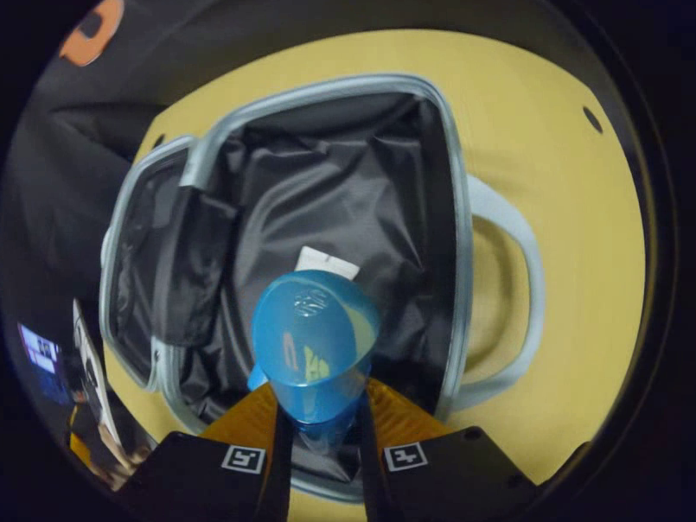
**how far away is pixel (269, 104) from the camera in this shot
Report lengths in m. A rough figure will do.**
about 0.25 m

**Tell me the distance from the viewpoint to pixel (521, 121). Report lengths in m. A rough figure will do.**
about 0.27 m

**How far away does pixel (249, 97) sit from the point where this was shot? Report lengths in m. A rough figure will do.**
about 0.42 m

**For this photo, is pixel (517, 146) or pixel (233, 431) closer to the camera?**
pixel (233, 431)

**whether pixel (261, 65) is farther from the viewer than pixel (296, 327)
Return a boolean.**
true

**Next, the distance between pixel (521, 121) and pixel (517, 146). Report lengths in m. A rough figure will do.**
about 0.05 m

